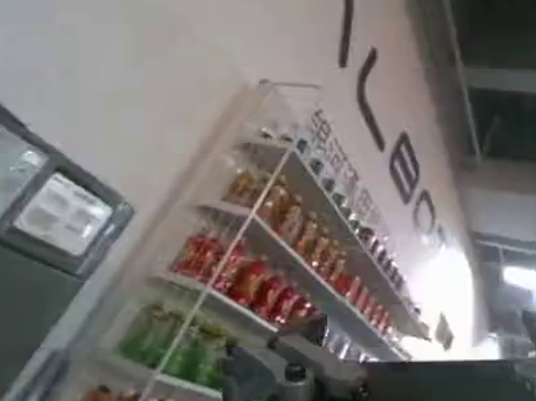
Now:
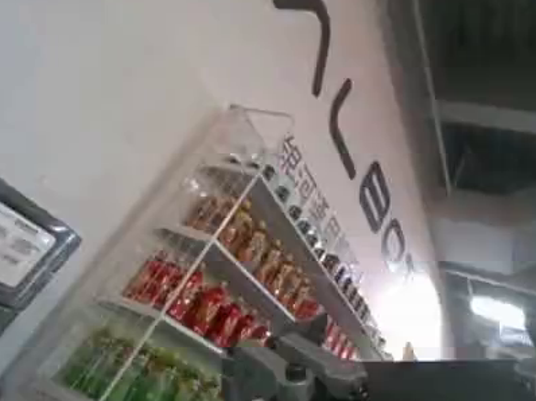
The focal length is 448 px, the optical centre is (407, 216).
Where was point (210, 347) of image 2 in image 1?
[255, 319]
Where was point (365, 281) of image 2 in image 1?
[399, 253]
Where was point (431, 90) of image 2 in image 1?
[458, 56]
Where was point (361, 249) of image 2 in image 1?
[393, 221]
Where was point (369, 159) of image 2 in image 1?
[398, 130]
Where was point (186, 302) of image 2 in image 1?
[230, 275]
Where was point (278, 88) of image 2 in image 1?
[305, 60]
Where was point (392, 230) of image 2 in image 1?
[423, 201]
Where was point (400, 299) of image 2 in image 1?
[434, 269]
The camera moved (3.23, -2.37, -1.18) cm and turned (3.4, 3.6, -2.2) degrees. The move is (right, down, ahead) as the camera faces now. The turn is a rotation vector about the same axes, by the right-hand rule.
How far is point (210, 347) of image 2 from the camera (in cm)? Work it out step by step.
In image 1: (255, 319)
Lens distortion: small
With the camera's turn undone = (255, 319) rotated by (-3.4, -3.6, 2.2) degrees = (216, 344)
Parallax in x = 216 - 210 = 6 px, too small to triangulate
Estimated depth ≈ 183.6 cm
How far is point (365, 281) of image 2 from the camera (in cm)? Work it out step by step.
In image 1: (399, 253)
Lens distortion: small
With the camera's turn undone = (399, 253) rotated by (-3.4, -3.6, 2.2) degrees = (369, 279)
Parallax in x = 369 - 365 = 4 px, too small to triangulate
Estimated depth ≈ 424.4 cm
